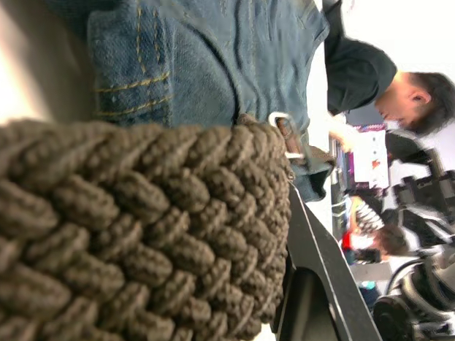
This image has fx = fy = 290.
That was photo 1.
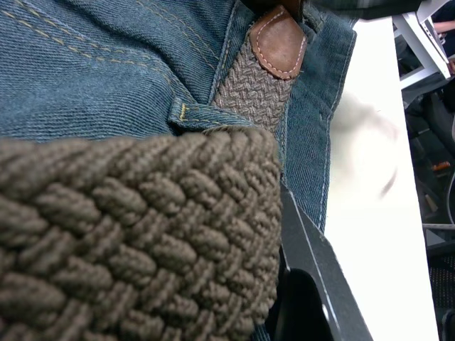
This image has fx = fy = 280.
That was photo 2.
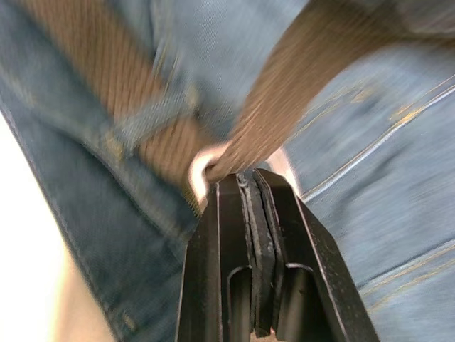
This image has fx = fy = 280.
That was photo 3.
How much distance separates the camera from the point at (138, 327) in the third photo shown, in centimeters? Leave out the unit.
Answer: 12
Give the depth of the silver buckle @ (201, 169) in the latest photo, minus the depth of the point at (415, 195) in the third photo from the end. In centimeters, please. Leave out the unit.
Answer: -14
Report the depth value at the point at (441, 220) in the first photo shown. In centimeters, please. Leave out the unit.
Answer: 25
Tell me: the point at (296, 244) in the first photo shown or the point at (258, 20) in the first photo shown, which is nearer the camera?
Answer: point at (296, 244) in the first photo shown
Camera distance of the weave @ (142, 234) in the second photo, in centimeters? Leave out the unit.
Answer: 5
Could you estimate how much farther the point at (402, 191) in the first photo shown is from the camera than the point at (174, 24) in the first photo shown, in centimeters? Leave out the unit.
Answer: 15
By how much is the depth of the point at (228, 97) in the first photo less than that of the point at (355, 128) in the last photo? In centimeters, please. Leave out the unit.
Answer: 3
